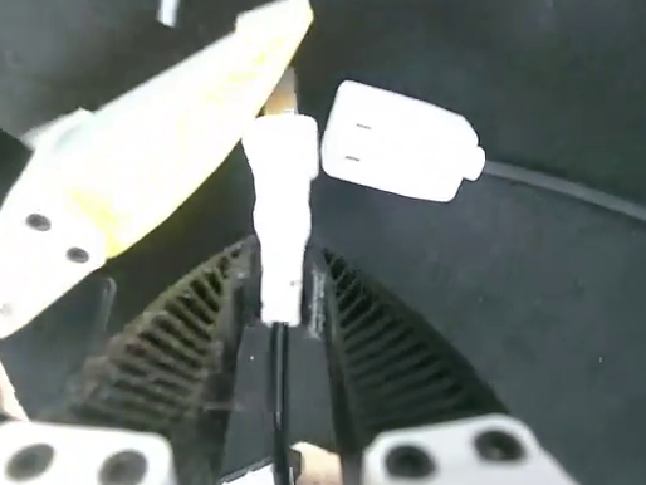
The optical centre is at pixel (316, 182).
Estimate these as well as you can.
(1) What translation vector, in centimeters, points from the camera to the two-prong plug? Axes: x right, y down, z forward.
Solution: -0.8, 0.0, 12.6
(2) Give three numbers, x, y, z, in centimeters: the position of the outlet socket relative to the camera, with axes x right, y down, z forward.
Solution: 2.8, -1.3, 19.0
